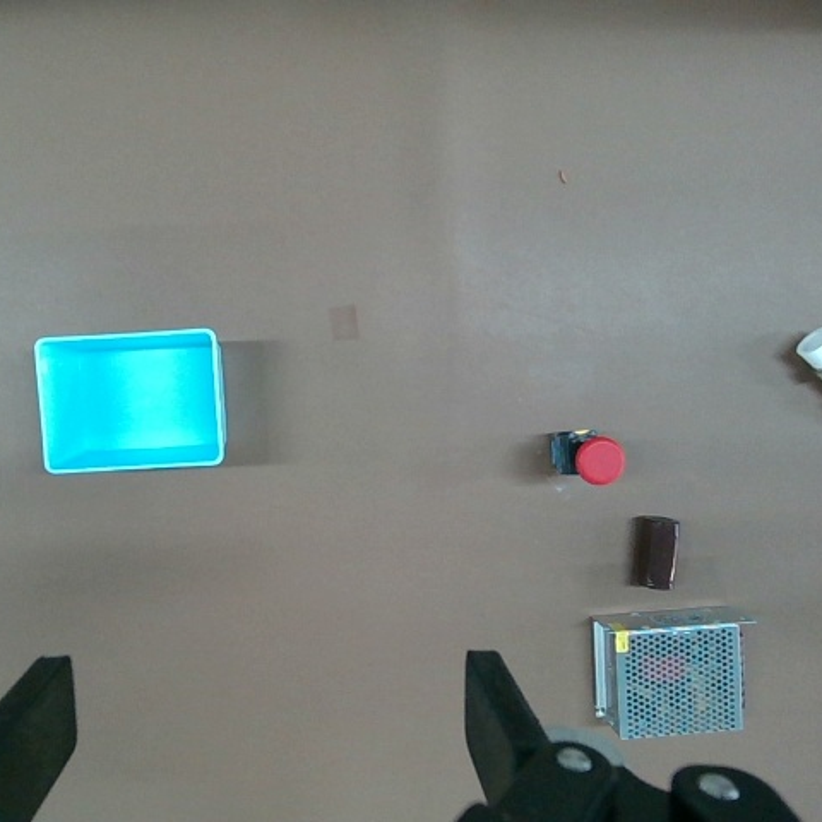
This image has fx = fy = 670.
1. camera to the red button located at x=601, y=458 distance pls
The depth is 0.520 m.
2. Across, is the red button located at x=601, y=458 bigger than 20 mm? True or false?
True
